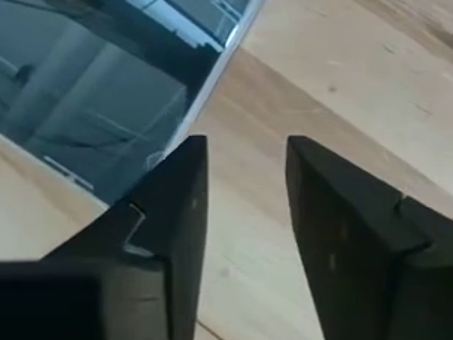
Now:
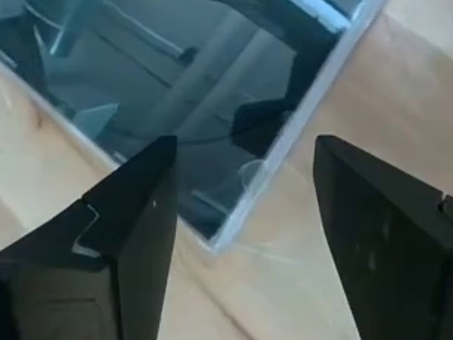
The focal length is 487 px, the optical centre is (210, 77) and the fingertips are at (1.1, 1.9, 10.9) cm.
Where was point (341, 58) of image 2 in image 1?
[213, 73]
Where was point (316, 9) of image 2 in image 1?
[174, 23]
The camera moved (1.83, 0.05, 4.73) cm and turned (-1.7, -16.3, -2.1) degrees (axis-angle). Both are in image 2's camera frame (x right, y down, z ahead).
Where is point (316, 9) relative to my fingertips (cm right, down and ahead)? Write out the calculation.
Match in image 1: (174, 23)
Lens distortion: small
With the camera's turn undone = (174, 23) rotated by (1.7, 16.3, 2.1) degrees = (317, 8)
Parallax in x = 317 - 316 = 1 px, too small to triangulate
Estimated depth ≈ 11.4 cm
Right of the camera = (x - centre x) * depth / focal length = (316 - 210) * 11.4 / 487 = 2.5 cm
Down from the camera = (y - centre y) * depth / focal length = (9 - 77) * 11.4 / 487 = -1.6 cm
From the fingertips = (right, down, depth) - fingertips = (2.5, -1.6, 11.4) - (1.1, 1.9, 10.9) = (1.4, -3.5, 0.5) cm
Between the fingers? no
